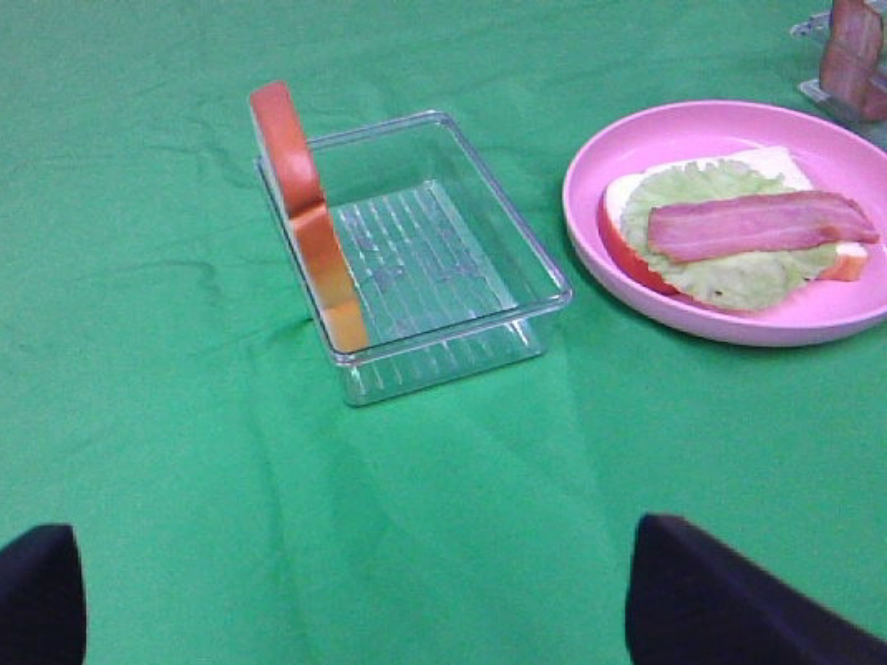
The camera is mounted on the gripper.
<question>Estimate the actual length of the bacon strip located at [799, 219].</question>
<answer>12.8 cm or so.</answer>
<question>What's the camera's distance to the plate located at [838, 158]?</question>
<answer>It's 53.4 cm away.</answer>
